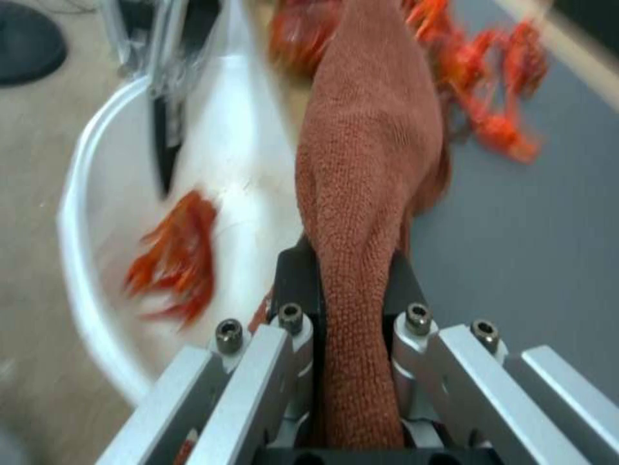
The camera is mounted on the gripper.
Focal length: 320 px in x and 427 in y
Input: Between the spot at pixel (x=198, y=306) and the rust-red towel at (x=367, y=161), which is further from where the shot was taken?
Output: the spot at pixel (x=198, y=306)
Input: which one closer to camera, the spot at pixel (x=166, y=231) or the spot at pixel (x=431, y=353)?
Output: the spot at pixel (x=431, y=353)
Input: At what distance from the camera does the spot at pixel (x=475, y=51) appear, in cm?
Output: about 23.2 centimetres
